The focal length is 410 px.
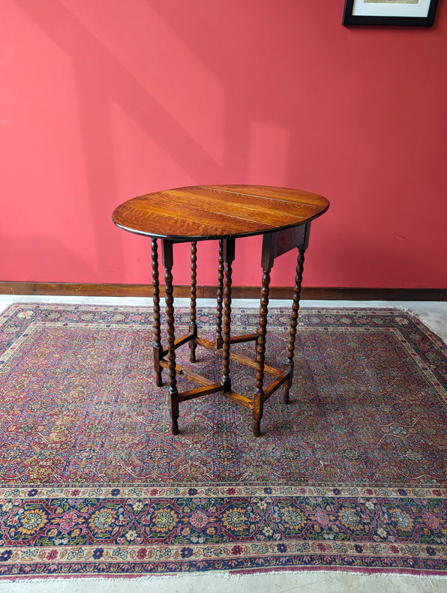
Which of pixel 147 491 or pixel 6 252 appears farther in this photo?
pixel 6 252

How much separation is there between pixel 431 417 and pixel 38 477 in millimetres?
1876

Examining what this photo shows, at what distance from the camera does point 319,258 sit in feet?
10.7

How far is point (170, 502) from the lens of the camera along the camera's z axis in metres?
1.62

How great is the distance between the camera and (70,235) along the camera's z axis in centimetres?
319

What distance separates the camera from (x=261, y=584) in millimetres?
1362

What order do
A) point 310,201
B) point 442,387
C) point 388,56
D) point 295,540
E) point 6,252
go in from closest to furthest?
1. point 295,540
2. point 310,201
3. point 442,387
4. point 388,56
5. point 6,252

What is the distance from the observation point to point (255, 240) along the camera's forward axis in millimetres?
3190

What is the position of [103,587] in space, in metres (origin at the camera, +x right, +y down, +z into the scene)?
(-0.39, 0.95, 1.35)

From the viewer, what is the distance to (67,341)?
2.70 metres

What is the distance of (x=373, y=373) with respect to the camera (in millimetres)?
2433

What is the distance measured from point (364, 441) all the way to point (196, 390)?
83cm

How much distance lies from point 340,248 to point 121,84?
1984mm

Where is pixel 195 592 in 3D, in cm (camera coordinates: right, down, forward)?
(-9, 96, 133)

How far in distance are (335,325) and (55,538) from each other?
2.14 m

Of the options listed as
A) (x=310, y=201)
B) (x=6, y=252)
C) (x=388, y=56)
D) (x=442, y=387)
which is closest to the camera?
(x=310, y=201)

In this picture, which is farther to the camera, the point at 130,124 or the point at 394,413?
the point at 130,124

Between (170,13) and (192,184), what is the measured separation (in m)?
1.09

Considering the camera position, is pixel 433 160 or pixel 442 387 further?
pixel 433 160

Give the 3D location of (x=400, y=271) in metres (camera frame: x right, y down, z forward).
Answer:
(1.42, -0.21, 3.30)

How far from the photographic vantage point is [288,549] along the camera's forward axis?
1.46 meters

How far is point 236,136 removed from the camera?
2.93 m

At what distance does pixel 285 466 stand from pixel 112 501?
733mm
